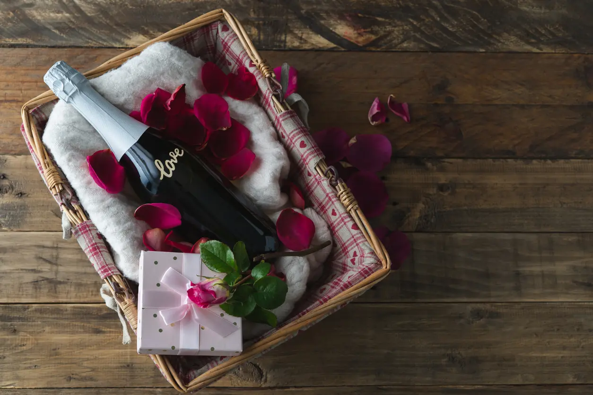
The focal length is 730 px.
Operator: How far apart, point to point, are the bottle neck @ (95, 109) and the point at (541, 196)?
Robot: ~58.3cm.
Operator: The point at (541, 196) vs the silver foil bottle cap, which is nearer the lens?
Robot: The silver foil bottle cap.
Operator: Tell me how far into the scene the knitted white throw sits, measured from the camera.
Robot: ~79.2cm.
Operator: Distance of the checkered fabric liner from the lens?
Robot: ~83.9cm.
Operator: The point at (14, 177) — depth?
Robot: ~92.3cm.
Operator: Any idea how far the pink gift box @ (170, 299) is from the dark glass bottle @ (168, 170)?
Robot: ~14.6cm.
